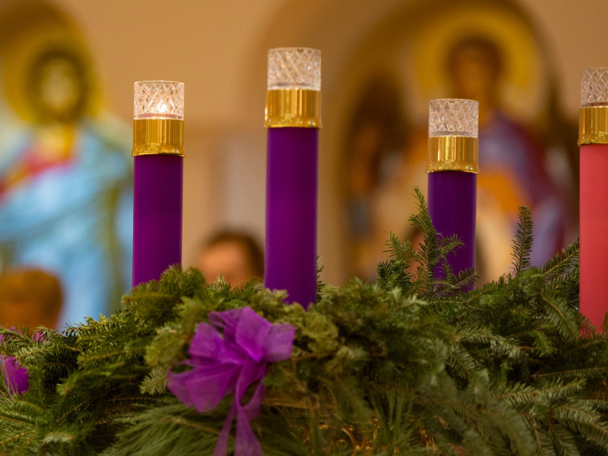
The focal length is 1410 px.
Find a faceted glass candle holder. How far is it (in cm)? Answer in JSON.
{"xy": [294, 69], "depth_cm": 137.4}
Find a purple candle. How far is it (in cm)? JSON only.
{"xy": [292, 171], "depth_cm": 136.9}
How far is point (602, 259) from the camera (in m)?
1.451
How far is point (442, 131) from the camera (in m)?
1.544
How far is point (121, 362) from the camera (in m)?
1.378
